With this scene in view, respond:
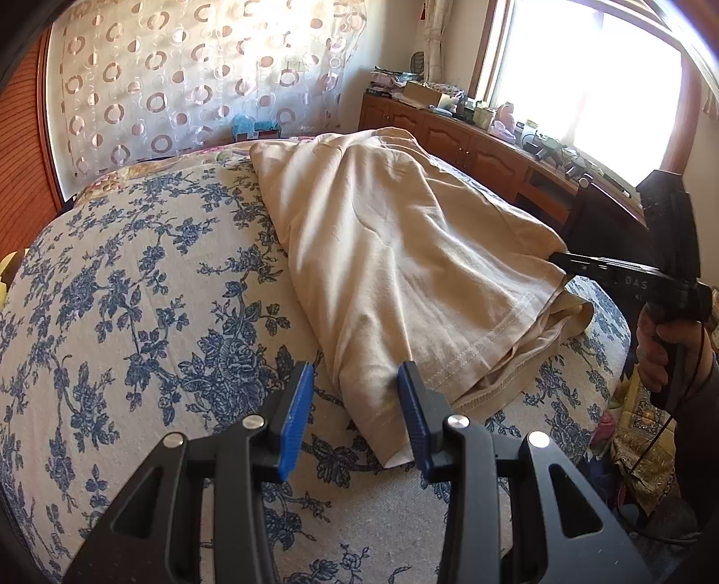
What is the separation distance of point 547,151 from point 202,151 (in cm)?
170.6

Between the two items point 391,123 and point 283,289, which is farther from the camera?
point 391,123

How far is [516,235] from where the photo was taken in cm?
22.3

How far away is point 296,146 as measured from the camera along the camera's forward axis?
28.7 centimetres

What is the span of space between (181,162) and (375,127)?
4.923 ft

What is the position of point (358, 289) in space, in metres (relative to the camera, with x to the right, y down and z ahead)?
(0.001, -0.005, 0.148)

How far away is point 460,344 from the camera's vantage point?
0.14 meters

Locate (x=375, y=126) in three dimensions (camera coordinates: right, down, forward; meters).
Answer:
(0.142, -1.348, 1.856)

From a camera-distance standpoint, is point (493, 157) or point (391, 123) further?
point (391, 123)

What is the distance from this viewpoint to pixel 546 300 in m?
0.17

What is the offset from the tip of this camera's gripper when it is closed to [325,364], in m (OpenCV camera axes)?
(-0.016, -0.001, 0.012)

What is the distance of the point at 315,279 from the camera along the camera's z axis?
156 millimetres

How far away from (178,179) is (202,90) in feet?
5.73

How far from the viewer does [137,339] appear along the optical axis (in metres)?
0.13

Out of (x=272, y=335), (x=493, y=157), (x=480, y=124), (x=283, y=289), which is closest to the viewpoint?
(x=272, y=335)

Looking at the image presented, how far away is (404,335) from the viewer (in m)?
0.13

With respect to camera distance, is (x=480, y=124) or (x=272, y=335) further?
(x=480, y=124)

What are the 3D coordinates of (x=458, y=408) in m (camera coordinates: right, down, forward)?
(0.051, 0.055, 0.125)

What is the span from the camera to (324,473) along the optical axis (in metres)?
0.10

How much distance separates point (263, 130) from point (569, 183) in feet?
6.02

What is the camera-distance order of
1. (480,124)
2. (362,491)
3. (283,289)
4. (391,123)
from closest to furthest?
(362,491)
(283,289)
(480,124)
(391,123)

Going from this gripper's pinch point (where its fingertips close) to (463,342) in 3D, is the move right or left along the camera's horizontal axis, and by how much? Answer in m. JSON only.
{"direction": "right", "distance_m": 0.056}

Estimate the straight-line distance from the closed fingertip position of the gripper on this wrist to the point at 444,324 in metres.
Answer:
0.05

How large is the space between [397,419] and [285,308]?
0.09 m

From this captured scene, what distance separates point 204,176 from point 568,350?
41.9 centimetres

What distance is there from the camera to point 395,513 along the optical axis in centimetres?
9.3

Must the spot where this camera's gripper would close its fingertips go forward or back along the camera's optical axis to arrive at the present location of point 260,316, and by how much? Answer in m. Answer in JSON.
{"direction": "forward", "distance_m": 0.026}
